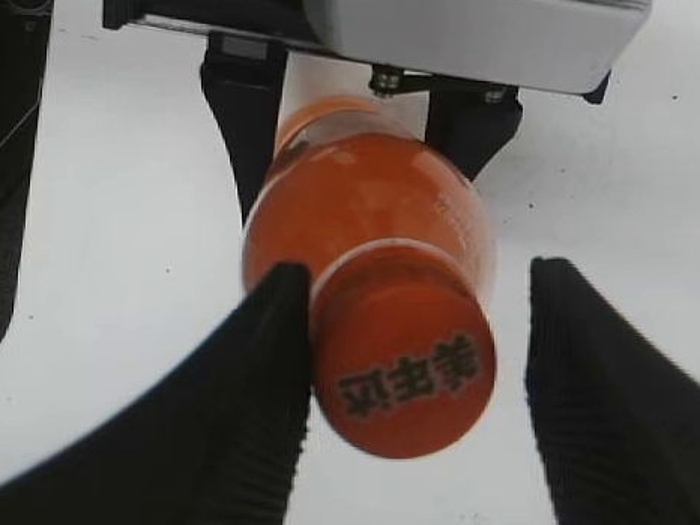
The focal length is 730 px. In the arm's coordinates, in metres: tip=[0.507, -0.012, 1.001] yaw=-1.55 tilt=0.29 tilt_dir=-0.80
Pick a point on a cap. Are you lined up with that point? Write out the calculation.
Cap: at (403, 371)
Going straight down, the gripper lands at: (426, 316)
Error right in the picture ≈ -0.006 m
Error up in the picture ≈ -0.004 m
Picture right, in the arm's axes = (cos(yaw), sin(yaw)) = (cos(-1.55), sin(-1.55)) = (0.021, -1.000)
Picture up, in the arm's axes = (-sin(yaw), cos(yaw)) = (1.000, 0.021)
Move = error right * picture right + error up * picture up = -0.006 * (0.021, -1.000) + (-0.004) * (1.000, 0.021) = (-0.004, 0.006) m
New position = tip + move = (0.507, -0.012) + (-0.004, 0.006) = (0.503, -0.006) m
Length of the move = sqrt((-0.004)^2 + 0.006^2) = 0.007 m
Lined up (within 0.02 m)? 0.007 < 0.02, so yes
